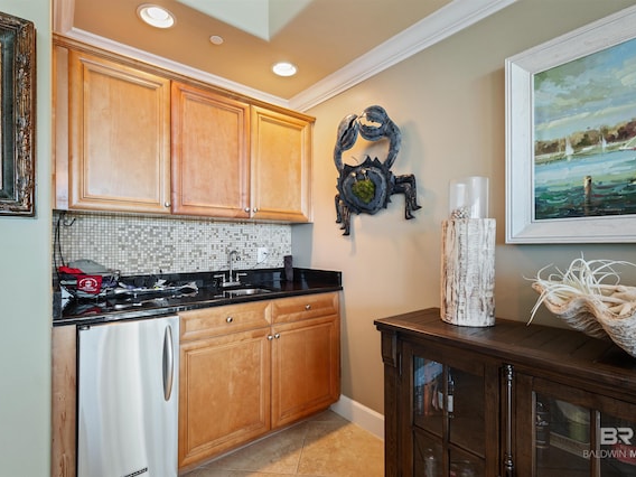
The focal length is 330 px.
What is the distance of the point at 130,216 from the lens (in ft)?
7.04

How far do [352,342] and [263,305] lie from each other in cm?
77

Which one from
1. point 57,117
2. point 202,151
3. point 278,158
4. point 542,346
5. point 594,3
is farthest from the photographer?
point 278,158

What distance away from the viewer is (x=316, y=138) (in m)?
2.70

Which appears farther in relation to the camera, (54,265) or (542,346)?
(54,265)

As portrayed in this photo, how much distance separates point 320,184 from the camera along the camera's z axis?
8.68 ft

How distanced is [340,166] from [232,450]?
6.50ft

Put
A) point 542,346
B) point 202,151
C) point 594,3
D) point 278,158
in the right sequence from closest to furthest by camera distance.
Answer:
point 542,346 → point 594,3 → point 202,151 → point 278,158

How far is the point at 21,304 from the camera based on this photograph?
123 centimetres

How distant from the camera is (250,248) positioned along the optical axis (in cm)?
273

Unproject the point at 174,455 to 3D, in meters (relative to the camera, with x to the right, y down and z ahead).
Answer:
(-0.73, 1.09, 1.66)

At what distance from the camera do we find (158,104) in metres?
1.94

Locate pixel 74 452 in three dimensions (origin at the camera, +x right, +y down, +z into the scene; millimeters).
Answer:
(-1054, 927, 1421)

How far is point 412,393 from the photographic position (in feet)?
4.37

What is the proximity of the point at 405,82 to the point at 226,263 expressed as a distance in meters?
1.80

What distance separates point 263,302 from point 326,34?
168cm

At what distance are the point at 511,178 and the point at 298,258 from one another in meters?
1.83

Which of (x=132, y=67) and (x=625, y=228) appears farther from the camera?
(x=132, y=67)

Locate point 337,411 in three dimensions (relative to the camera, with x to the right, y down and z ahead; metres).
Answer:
(0.15, 1.29, 2.47)

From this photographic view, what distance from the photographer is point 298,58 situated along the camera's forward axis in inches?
87.9

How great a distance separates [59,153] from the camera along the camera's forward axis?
1634 mm

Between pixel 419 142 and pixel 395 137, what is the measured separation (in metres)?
0.16

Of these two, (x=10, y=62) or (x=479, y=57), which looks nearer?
(x=10, y=62)
